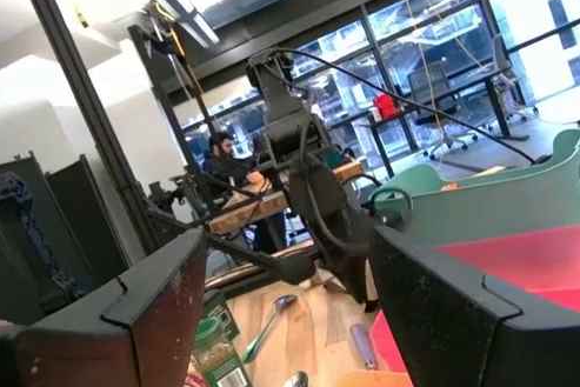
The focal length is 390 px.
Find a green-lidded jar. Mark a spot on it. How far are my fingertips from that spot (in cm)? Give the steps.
Where the fingertips would meet: pixel (297, 248), depth ≈ 10.9 cm
Green-lidded jar: pixel (218, 364), depth ≈ 41.7 cm
Forward = object depth - fingertip depth = 41.7 - 10.9 = 30.8 cm
Right of the fingertips ≈ -5.6 cm
Down from the fingertips ≈ 17.9 cm
Straight-line distance = sqrt(forward^2 + right^2 + down^2) = sqrt(30.8^2 + (-5.6)^2 + 17.9^2) = 36.1 cm
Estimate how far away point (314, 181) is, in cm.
43.8
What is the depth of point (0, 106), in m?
3.581
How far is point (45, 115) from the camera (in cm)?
355.6
